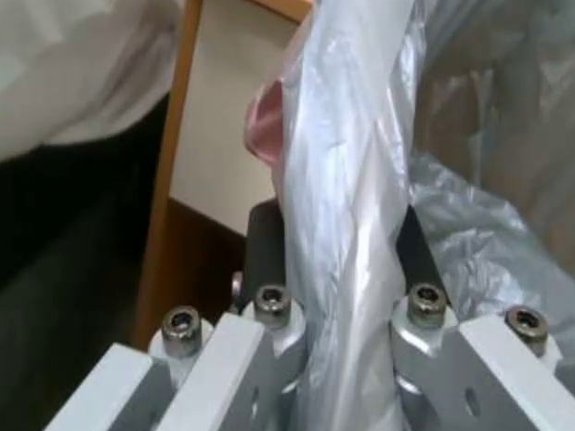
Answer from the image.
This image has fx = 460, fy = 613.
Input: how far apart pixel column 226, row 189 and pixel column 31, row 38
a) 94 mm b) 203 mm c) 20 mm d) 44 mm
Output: b
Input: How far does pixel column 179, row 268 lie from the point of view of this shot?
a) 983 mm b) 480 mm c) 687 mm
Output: b
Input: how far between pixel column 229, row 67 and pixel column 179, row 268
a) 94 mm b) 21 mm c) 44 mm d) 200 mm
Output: d
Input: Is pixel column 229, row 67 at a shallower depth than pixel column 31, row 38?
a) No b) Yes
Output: a
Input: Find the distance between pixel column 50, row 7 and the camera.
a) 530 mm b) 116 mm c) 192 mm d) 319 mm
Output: c
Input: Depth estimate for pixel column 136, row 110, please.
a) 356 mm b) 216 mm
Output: a
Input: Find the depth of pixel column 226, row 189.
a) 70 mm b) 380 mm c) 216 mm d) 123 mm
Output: b
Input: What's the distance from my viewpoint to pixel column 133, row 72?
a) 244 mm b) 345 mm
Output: b
